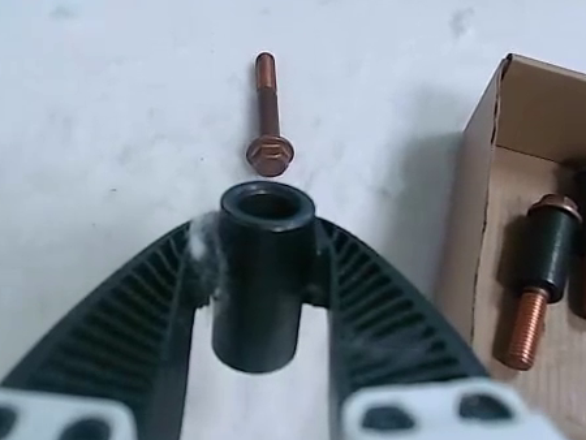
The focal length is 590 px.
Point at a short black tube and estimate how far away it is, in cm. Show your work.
Position in the image: (262, 274)
Endpoints: (258, 373), (270, 183)
Size in pixels = √((270 - 258)² + (373 - 183)²) = 190 px
Real size ≈ 4.1 cm
Depth = focal length · real size / size in pixels = 590 · 4.1 / 190 = 12.7 cm
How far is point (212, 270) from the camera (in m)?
0.118
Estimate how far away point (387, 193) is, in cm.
26.8
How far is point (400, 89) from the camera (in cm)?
31.8
